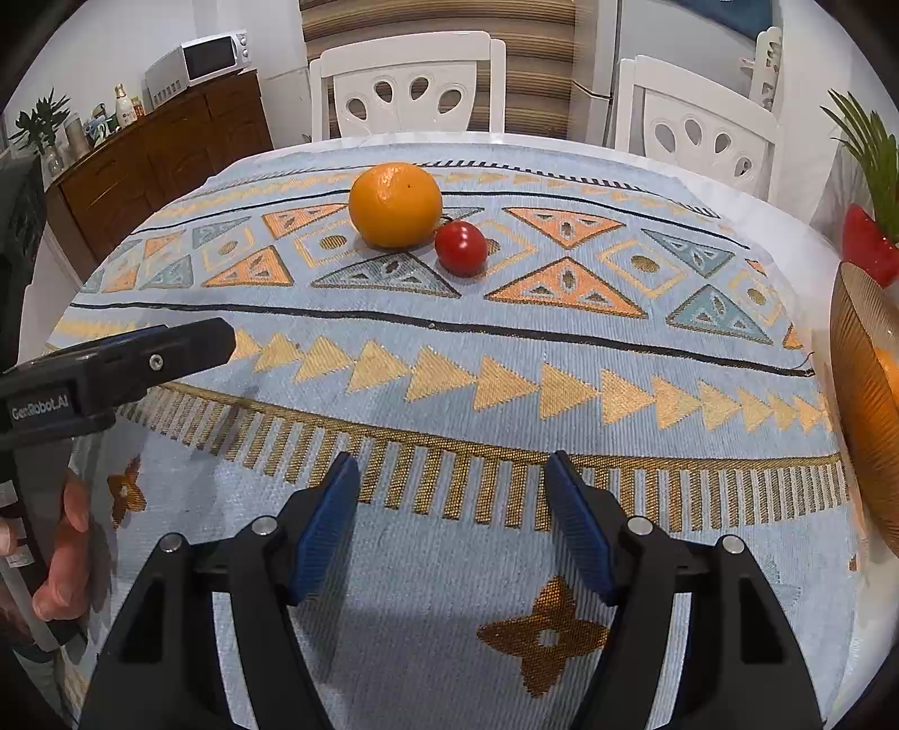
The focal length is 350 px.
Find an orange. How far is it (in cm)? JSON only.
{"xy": [394, 199], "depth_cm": 17.4}
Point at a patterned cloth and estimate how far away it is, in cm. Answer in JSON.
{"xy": [622, 333], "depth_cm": 15.6}
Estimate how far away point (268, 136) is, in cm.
129.6
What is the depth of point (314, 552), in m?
0.07
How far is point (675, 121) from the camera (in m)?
0.38
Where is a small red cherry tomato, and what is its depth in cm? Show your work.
Pixel: (460, 244)
Endpoints: (435, 248), (486, 248)
Size in the image = 486 − 435 = 51 px
Real size ≈ 2.7 cm
Depth = focal length × real size / size in the image = 350 × 2.7 / 51 = 18.5 cm
